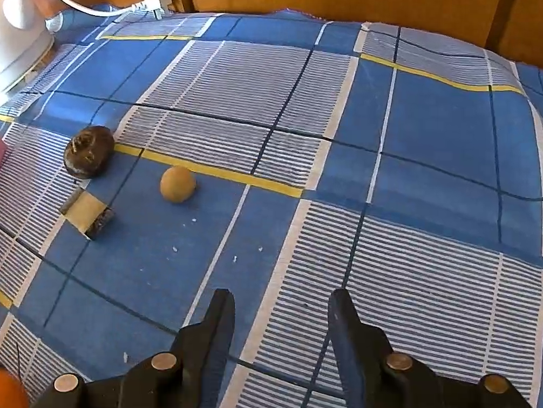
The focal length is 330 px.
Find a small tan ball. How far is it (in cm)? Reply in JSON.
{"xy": [178, 184], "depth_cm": 20.7}
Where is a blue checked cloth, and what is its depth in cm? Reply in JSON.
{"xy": [493, 218], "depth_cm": 19.0}
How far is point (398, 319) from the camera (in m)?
0.17
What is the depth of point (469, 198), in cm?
19.9
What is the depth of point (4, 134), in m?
0.28
